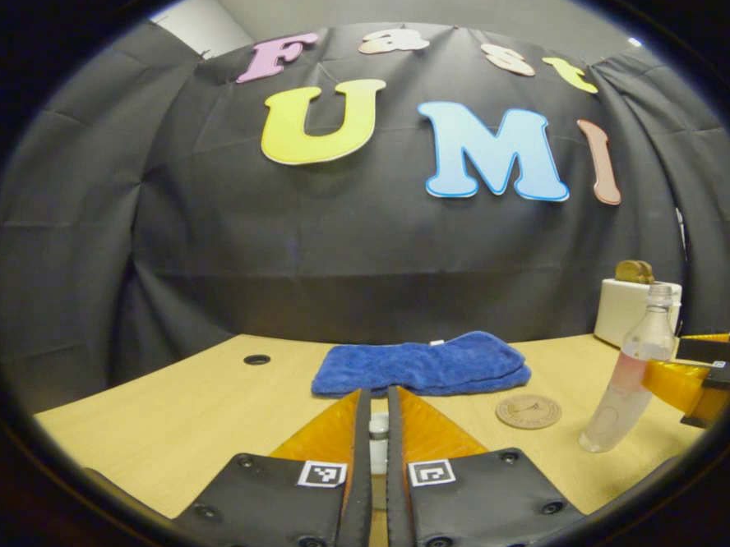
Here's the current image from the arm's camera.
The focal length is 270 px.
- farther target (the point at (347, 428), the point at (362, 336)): point at (362, 336)
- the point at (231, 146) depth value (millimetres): 593
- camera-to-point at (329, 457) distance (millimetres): 71
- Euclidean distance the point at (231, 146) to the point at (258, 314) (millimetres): 536
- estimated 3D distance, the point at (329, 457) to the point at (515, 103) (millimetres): 913
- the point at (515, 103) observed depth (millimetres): 525
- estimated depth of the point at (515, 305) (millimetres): 558
